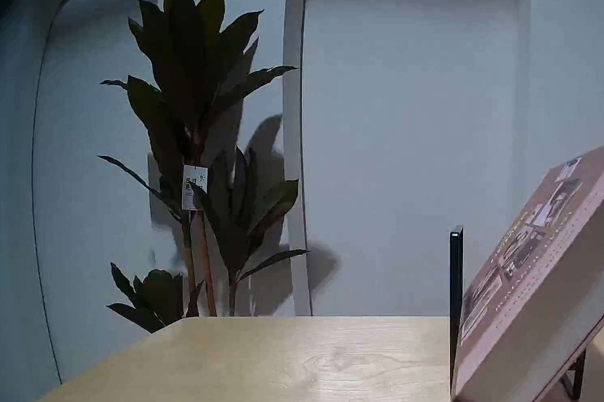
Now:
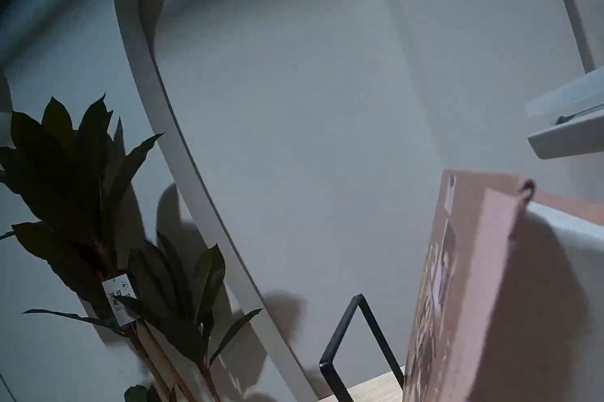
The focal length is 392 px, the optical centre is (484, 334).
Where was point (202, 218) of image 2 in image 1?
[291, 155]
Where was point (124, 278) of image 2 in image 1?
[204, 171]
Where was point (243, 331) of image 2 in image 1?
[281, 263]
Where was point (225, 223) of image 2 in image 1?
[304, 169]
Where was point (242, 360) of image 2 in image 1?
[267, 289]
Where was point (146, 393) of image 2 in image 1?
[170, 280]
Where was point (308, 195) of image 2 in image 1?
[386, 176]
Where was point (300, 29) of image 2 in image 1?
[438, 37]
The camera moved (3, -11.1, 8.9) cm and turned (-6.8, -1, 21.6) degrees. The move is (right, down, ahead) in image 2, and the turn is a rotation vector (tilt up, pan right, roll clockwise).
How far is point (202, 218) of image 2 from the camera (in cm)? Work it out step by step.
In image 1: (291, 155)
Lens distortion: too large to triangulate
Estimated depth ≈ 110.0 cm
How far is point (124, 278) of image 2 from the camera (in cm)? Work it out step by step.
In image 1: (204, 171)
Lens distortion: too large to triangulate
Estimated depth ≈ 88.7 cm
